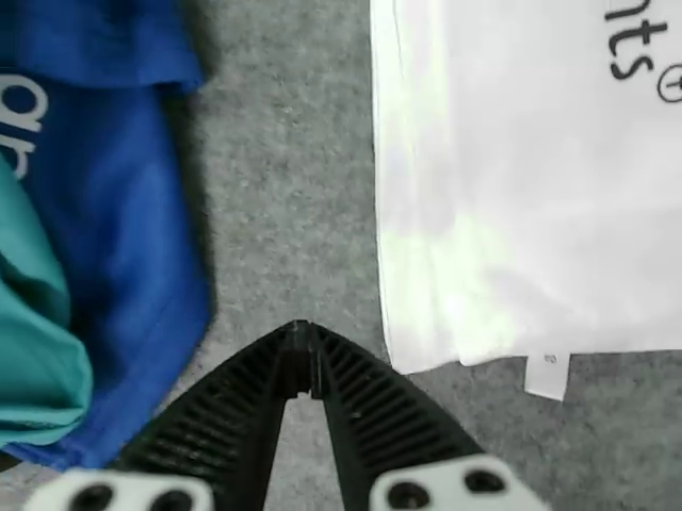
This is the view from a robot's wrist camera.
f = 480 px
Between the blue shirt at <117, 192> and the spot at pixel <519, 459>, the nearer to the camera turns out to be the blue shirt at <117, 192>.
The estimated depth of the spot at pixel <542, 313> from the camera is 0.178 m.
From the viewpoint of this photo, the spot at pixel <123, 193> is 0.150 m away.
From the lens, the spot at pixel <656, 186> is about 0.164 m away.
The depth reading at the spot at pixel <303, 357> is 0.117 m.
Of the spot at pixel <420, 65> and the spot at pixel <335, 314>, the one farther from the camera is the spot at pixel <335, 314>.
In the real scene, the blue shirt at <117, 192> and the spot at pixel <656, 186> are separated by 0.176 m, point to point.
